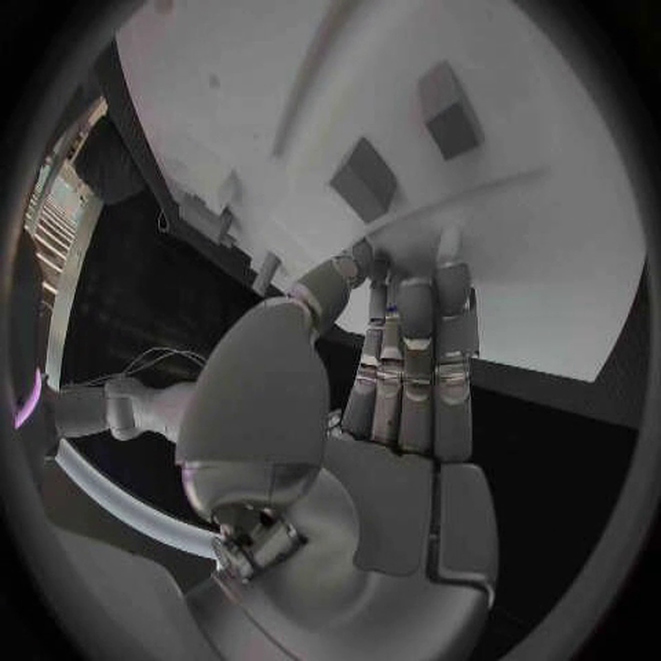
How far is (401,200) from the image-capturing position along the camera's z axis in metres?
0.072

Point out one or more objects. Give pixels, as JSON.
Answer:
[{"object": "board", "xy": [550, 247]}]

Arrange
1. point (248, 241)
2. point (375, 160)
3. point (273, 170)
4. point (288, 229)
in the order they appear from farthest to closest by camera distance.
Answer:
point (248, 241), point (288, 229), point (273, 170), point (375, 160)

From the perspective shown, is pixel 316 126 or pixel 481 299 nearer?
pixel 316 126

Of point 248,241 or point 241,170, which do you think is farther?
point 248,241

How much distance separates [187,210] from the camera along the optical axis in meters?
0.151

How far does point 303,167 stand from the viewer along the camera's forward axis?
8.5 cm

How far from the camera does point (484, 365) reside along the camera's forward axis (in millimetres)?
173

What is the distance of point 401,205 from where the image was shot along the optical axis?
0.074 metres

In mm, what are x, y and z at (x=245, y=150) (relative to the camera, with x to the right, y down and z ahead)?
(-56, -91, 90)

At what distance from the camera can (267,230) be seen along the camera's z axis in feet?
0.519

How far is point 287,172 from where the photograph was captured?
95 millimetres

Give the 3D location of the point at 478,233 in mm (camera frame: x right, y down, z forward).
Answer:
(66, -36, 66)

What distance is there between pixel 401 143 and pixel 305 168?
5.5 centimetres

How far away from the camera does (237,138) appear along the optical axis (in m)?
0.082

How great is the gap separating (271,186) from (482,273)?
14.0cm

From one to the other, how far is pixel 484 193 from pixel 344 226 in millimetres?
78

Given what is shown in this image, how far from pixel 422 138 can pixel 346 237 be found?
0.247 feet
